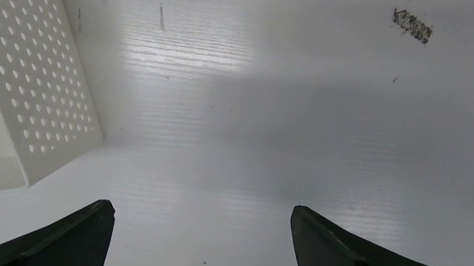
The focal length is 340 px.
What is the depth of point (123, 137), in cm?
28.1
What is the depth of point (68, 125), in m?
0.237
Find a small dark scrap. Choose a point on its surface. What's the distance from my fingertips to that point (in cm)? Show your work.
Where the fingertips would meet: at (200, 210), depth ≈ 14.9 cm
Small dark scrap: at (403, 19), depth ≈ 22.6 cm
Ahead = object depth - fingertip depth = 22.6 - 14.9 = 7.7 cm
Right of the fingertips ≈ 13.5 cm
Down from the fingertips ≈ -12.1 cm
Distance = √(ahead² + right² + down²) = √(7.7² + 13.5² + (-12.1)²) = 19.7 cm
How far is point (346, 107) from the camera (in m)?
0.250
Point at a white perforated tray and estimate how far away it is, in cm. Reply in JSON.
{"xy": [19, 118], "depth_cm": 19.3}
